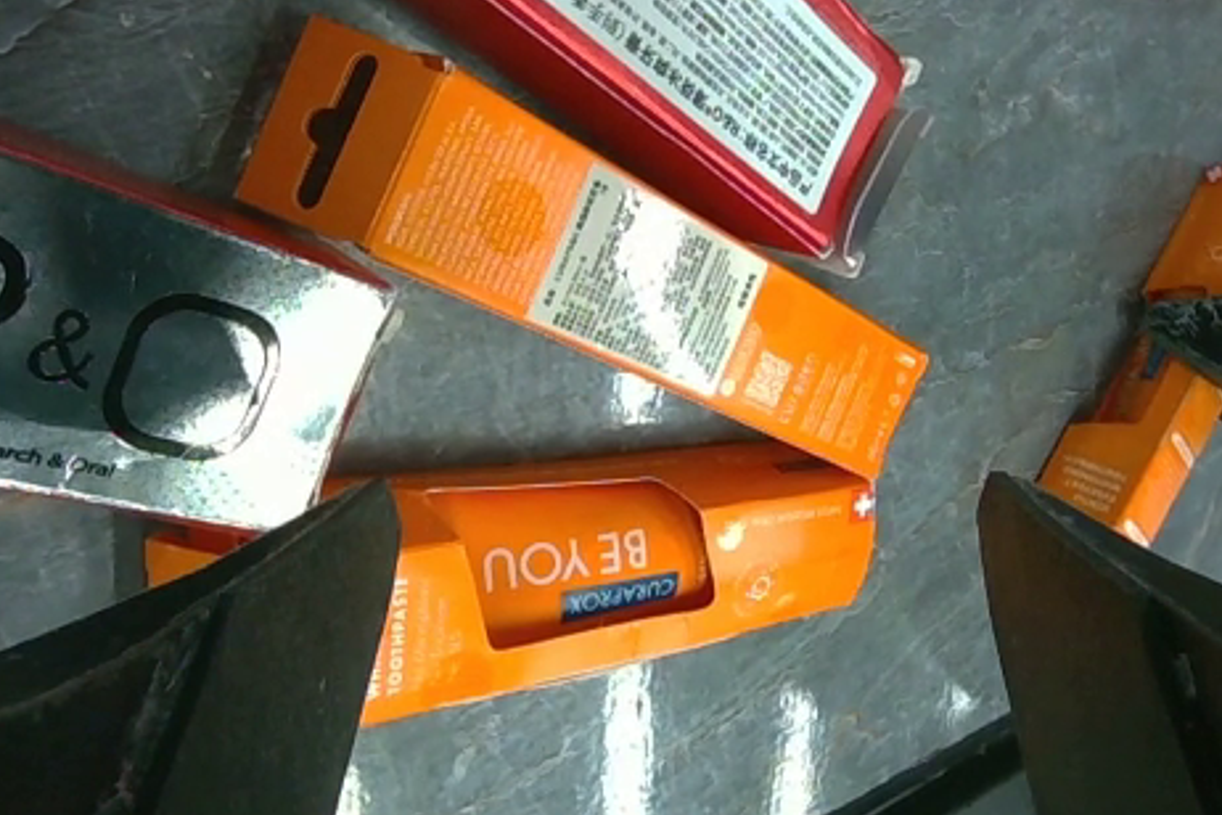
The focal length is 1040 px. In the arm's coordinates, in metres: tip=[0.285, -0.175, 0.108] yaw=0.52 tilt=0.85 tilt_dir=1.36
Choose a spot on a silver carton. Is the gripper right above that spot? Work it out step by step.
Silver carton: pixel (62, 334)
Spot straight below the gripper: (411, 362)
Offset right in the image ≈ -0.068 m
Offset up in the image ≈ 0.025 m
Image right, in the arm's axes = (cos(yaw), sin(yaw)) = (cos(0.52), sin(0.52)) = (0.868, 0.497)
Image up, in the arm's axes = (-sin(yaw), cos(yaw)) = (-0.497, 0.868)
Move = offset right × image right + offset up × image up = -0.068 × (0.868, 0.497) + 0.025 × (-0.497, 0.868) = (-0.071, -0.012) m
Goal = tip + move = (0.285, -0.175) + (-0.071, -0.012) = (0.214, -0.187) m
Distance to move = √((-0.071)² + (-0.012)²) = 0.072 m
Lined up (within 0.02 m)? 0.072 ≥ 0.02, so no
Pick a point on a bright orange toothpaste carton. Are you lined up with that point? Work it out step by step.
Bright orange toothpaste carton: pixel (1120, 467)
Spot straight below the gripper: (411, 362)
Offset right in the image ≈ 0.252 m
Offset up in the image ≈ -0.079 m
Image right, in the arm's axes = (cos(yaw), sin(yaw)) = (cos(0.52), sin(0.52)) = (0.868, 0.497)
Image up, in the arm's axes = (-sin(yaw), cos(yaw)) = (-0.497, 0.868)
Move = offset right × image right + offset up × image up = 0.252 × (0.868, 0.497) + (-0.079) × (-0.497, 0.868) = (0.258, 0.057) m
Goal = tip + move = (0.285, -0.175) + (0.258, 0.057) = (0.543, -0.118) m
Distance to move = √(0.258² + 0.057²) = 0.264 m
Lined up (within 0.02 m)? 0.264 ≥ 0.02, so no
